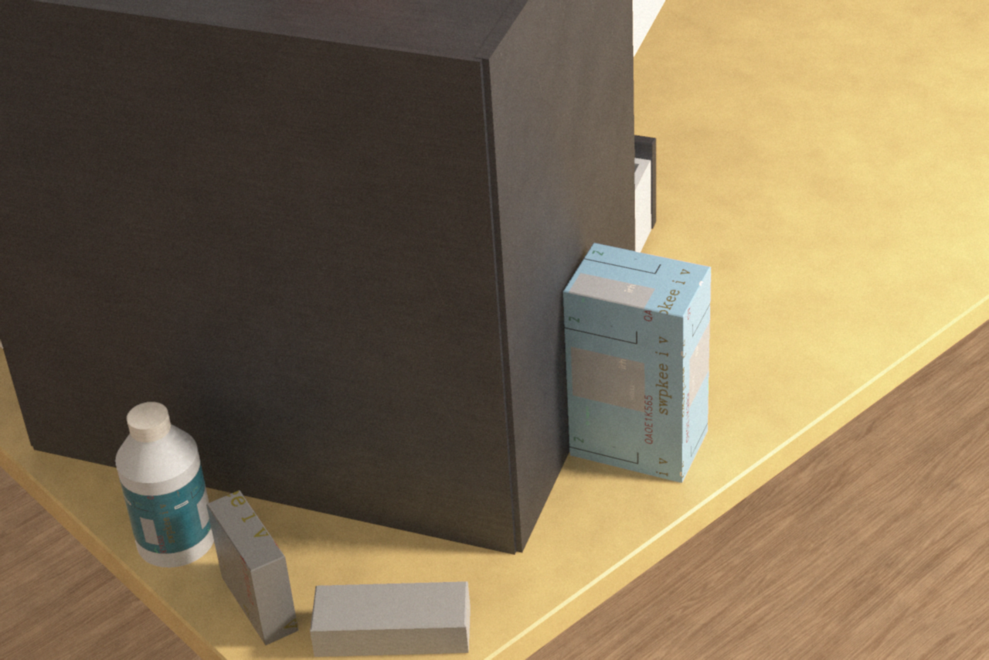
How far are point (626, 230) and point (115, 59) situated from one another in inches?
19.23

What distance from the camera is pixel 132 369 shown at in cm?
144.5

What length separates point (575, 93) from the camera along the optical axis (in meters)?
1.349

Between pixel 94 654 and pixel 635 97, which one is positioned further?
pixel 94 654

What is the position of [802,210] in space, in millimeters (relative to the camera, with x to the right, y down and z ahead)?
(287, -111, 1750)

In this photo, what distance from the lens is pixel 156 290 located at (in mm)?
1381

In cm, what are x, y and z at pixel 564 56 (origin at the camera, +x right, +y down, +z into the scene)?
(4.9, -19.1, 130.7)

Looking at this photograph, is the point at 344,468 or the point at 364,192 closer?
the point at 364,192

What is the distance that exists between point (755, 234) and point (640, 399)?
0.344 metres

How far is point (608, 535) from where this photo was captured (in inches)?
56.62

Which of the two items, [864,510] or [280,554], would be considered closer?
[280,554]

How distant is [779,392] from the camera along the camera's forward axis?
155.4cm

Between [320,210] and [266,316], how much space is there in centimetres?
11.9

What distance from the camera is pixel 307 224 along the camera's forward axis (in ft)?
4.225

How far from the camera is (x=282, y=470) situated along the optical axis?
4.787 feet

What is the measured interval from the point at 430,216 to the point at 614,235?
318mm

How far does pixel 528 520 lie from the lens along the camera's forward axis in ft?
4.685
